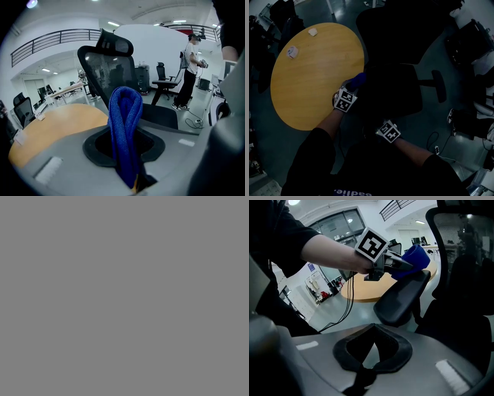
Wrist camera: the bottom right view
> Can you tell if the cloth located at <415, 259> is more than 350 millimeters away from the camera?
no
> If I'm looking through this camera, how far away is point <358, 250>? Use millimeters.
134 millimeters
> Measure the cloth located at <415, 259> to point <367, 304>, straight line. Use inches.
62.0 inches
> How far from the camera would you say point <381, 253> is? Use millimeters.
135 millimeters
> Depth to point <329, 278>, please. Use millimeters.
3330 millimeters
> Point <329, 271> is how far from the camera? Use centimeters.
320.9 centimeters
